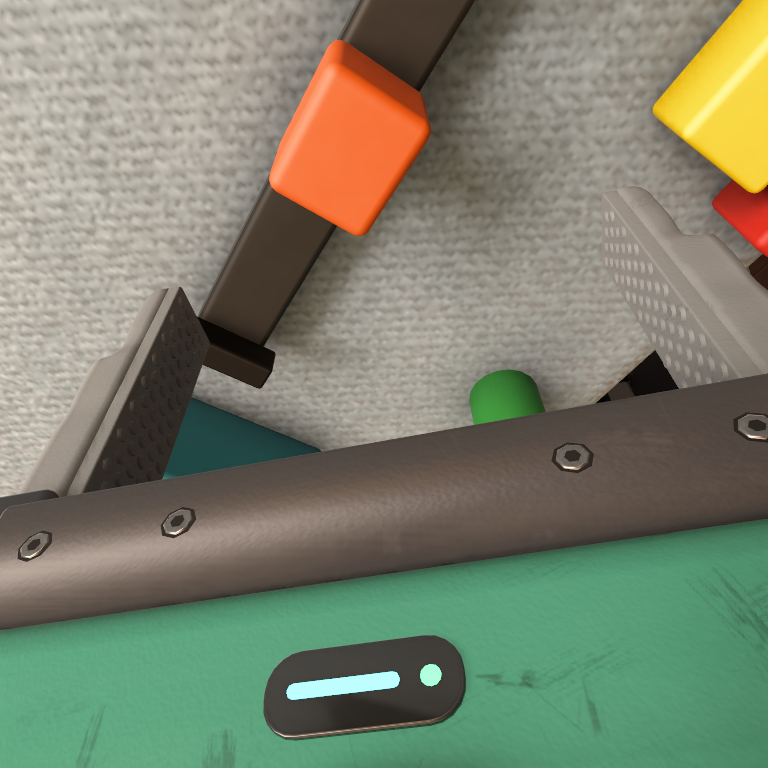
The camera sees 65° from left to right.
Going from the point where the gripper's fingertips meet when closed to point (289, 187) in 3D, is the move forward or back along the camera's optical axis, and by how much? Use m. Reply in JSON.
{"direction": "forward", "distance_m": 0.065}

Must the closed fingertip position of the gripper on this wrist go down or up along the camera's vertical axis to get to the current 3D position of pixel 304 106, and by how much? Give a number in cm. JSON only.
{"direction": "up", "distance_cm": 6.8}

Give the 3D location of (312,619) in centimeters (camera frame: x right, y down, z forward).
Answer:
(-0.7, 2.4, 6.2)

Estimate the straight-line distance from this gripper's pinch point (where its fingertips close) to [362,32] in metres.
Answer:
0.130

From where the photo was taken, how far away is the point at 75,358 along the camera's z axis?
0.360 meters

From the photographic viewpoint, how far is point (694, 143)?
24.8 cm

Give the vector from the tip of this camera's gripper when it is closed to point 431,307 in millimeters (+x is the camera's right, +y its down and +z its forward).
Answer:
(25, -14, 180)

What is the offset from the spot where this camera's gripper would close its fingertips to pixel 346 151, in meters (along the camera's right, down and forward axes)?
(-0.015, -0.055, 0.056)

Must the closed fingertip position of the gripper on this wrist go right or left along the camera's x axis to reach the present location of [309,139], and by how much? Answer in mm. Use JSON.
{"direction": "left", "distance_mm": 28}

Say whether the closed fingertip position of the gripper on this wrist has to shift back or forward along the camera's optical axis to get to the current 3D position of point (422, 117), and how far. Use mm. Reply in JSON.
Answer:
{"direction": "forward", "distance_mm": 54}

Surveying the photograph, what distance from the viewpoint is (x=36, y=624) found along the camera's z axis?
7.4cm

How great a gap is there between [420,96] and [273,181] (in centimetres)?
6.9

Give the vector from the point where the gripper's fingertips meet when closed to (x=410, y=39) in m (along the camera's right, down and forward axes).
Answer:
(0.009, -0.106, 0.075)

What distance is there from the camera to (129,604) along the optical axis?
7.1cm

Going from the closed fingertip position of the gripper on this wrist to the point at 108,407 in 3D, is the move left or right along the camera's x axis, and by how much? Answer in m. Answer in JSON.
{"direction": "left", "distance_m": 0.059}

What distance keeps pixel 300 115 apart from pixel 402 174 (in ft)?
0.138

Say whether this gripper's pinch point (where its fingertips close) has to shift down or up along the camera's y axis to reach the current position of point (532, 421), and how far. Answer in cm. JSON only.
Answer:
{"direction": "down", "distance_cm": 3.5}

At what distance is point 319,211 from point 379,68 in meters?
0.060

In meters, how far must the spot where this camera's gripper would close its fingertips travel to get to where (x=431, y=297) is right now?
0.179

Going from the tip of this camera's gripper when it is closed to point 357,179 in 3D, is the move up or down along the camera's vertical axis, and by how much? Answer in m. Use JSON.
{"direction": "up", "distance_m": 0.047}
